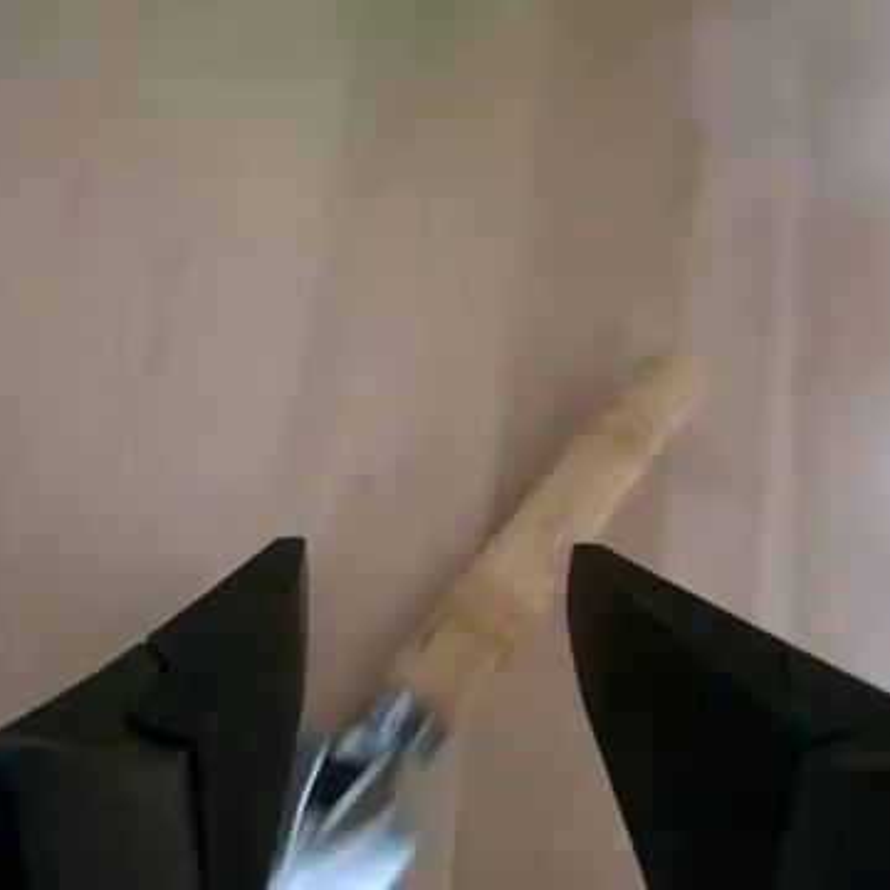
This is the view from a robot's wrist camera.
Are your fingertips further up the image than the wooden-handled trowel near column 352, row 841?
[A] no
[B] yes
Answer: B
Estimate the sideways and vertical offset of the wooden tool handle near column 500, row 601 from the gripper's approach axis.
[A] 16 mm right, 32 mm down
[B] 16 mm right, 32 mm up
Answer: A
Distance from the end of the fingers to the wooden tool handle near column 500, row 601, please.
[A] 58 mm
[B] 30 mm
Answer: A
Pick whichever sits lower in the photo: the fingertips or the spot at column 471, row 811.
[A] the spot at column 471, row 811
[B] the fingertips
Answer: A
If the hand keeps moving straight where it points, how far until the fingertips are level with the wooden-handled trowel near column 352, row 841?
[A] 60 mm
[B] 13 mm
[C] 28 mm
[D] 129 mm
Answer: B
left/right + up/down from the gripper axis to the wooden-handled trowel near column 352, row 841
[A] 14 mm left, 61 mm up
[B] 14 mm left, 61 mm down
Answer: B
